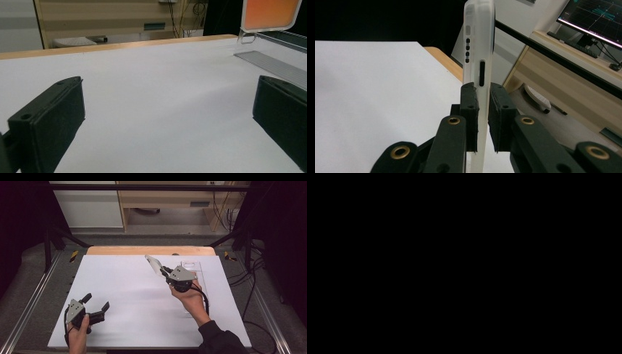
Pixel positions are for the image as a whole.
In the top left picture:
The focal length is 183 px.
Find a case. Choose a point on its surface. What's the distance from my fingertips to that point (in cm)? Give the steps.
Where the fingertips would meet: at (164, 84), depth ≈ 11.4 cm
Case: at (271, 0), depth ≈ 27.1 cm
Forward = object depth - fingertip depth = 27.1 - 11.4 = 15.7 cm
Right of the fingertips ≈ 17.4 cm
Down from the fingertips ≈ -11.5 cm
Straight-line distance = sqrt(forward^2 + right^2 + down^2) = sqrt(15.7^2 + 17.4^2 + (-11.5)^2) = 26.1 cm
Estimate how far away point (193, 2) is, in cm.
167.0
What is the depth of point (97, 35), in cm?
146.9
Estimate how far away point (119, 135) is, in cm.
21.5
